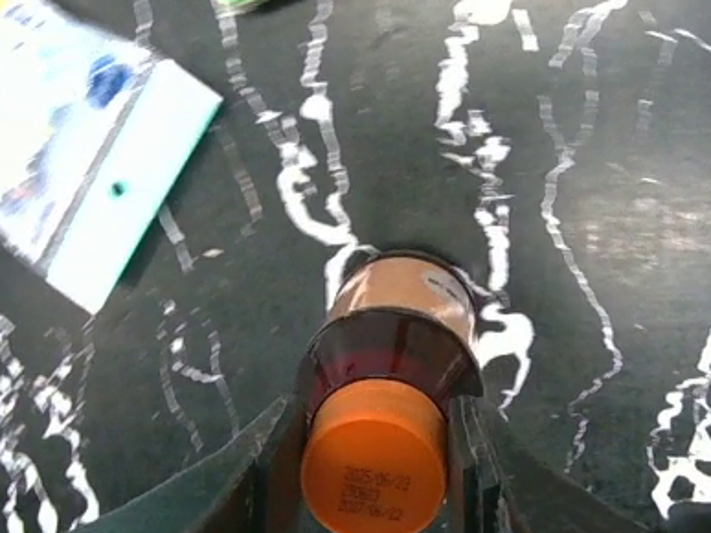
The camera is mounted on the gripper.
[request] How far is the spot at pixel [682, 298] from where the picture was taken (millimeters)? Number only.
[reply] 215
[request] Estimate how far from the lens the spot at pixel [10, 4] is. In millimeters, please. Number only.
[reply] 216
[request] Which sits closer to the camera, the spot at pixel [269, 160] or the orange cap near [375, 434], in this frame?
[reply] orange cap near [375, 434]
[request] Quick one: depth of the spot at pixel [144, 195] (millimeters)? Number only.
[reply] 227
